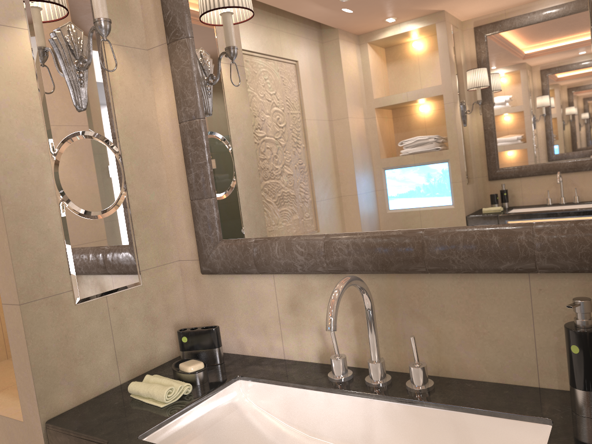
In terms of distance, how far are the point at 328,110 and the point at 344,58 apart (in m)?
0.12

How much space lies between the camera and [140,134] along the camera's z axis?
1.49 metres

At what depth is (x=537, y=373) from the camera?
105 cm

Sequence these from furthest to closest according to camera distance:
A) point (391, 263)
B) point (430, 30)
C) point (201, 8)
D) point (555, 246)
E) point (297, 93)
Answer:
point (201, 8) > point (297, 93) > point (391, 263) > point (430, 30) > point (555, 246)

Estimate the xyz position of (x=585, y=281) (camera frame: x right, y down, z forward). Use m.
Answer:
(0.55, 0.11, 0.98)

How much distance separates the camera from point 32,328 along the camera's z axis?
1193mm

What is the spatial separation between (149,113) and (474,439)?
120 centimetres

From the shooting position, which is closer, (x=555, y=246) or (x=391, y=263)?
(x=555, y=246)

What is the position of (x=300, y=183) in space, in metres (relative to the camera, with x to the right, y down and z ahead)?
(0.01, -0.10, 1.28)

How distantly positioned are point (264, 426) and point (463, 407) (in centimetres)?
48

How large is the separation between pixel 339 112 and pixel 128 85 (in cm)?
65

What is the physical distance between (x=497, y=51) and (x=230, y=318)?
3.23 feet

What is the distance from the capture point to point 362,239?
1.19 metres

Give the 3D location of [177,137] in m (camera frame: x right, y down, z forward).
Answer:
(-0.35, -0.25, 1.51)

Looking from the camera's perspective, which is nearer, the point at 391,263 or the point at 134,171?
the point at 391,263

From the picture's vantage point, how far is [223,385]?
1284mm

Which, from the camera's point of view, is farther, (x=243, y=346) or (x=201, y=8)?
(x=243, y=346)

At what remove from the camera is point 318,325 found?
1331 mm

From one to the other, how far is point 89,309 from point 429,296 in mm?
849

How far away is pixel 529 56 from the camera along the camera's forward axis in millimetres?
958

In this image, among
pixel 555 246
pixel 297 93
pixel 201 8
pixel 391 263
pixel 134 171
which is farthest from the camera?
pixel 134 171

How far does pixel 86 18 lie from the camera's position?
136 centimetres

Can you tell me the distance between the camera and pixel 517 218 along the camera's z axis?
101 centimetres
